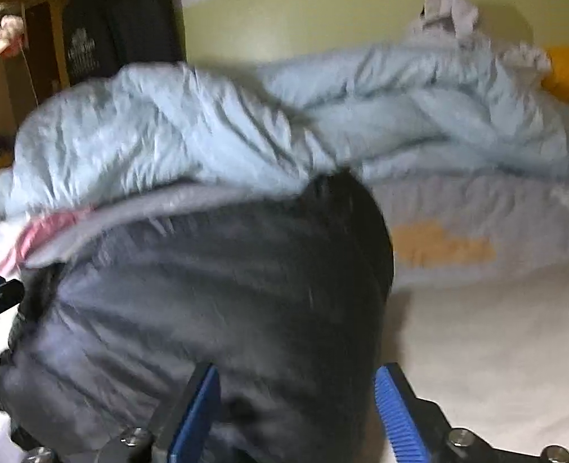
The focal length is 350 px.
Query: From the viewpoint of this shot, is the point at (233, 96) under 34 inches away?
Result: Yes.
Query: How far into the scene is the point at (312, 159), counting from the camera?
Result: 23.8 inches.
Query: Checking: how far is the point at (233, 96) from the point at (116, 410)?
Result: 24.5 inches.
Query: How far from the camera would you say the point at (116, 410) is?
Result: 5.3 inches.
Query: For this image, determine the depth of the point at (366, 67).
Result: 23.4 inches.
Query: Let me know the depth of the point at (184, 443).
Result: 2.8 inches.
